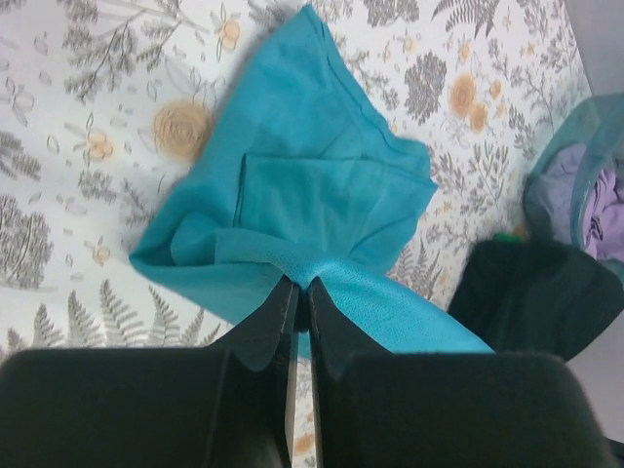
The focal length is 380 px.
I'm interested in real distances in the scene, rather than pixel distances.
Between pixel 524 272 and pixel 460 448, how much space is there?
1.630ft

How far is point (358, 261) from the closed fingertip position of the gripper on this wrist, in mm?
221

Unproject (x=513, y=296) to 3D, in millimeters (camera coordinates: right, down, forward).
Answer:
(251, 71, 455)

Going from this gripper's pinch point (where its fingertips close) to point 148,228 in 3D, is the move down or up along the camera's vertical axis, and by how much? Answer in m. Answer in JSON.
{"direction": "up", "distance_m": 0.024}

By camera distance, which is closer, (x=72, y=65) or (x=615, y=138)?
(x=72, y=65)

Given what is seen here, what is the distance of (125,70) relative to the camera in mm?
217

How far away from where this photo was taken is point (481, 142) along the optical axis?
16.95 inches

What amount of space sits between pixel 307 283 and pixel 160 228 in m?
0.152

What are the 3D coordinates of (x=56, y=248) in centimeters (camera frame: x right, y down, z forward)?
(-14.8, 0.6, 22.5)

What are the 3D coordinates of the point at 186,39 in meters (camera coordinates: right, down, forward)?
(-0.071, -0.120, 0.230)

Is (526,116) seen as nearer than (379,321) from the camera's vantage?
No

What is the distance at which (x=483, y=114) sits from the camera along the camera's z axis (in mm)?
417

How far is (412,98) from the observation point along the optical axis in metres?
0.350

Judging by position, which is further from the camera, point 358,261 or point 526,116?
point 526,116

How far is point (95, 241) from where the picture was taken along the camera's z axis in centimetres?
23.6

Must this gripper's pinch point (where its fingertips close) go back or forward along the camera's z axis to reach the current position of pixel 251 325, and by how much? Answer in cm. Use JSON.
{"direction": "back", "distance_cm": 5.6}

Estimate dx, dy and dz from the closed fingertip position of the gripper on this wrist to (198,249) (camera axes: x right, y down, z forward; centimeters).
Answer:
(-6.5, -1.1, 8.9)

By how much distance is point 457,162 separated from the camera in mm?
417

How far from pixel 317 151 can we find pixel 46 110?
0.587ft

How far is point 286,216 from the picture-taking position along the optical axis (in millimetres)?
299

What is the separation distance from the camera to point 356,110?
0.311m

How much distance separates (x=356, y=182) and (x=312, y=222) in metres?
0.054

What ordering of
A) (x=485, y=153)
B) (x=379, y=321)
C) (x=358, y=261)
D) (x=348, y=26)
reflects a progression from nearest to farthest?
(x=379, y=321) < (x=348, y=26) < (x=358, y=261) < (x=485, y=153)

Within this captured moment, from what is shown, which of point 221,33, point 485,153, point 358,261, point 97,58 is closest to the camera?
point 97,58

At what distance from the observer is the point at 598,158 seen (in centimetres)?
43.4

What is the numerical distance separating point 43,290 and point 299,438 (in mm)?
302

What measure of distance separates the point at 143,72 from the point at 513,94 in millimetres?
403
